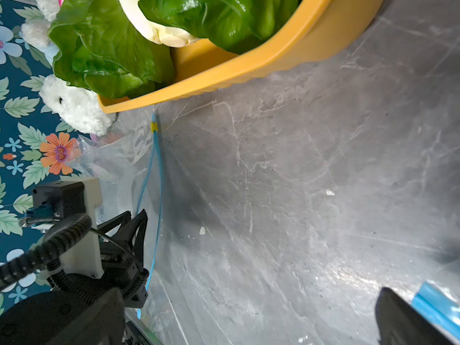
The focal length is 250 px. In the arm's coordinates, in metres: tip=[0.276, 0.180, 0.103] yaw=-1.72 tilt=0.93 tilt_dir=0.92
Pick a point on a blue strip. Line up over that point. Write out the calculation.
Blue strip: at (456, 322)
Where the gripper would land: (359, 240)
Error right in the image ≈ 0.047 m
Error up in the image ≈ -0.025 m
Image right, in the arm's axes = (cos(yaw), sin(yaw)) = (cos(-1.72), sin(-1.72)) = (-0.149, -0.989)
Image up, in the arm's axes = (-sin(yaw), cos(yaw)) = (0.989, -0.149)
Move = error right · image right + error up · image up = 0.047 · (-0.149, -0.989) + (-0.025) · (0.989, -0.149) = (-0.032, -0.043) m
New position = tip + move = (0.276, 0.180) + (-0.032, -0.043) = (0.244, 0.137) m
Length of the move = √((-0.032)² + (-0.043)²) = 0.054 m
Lined up to begin with (within 0.02 m)? 0.054 ≥ 0.02, so no
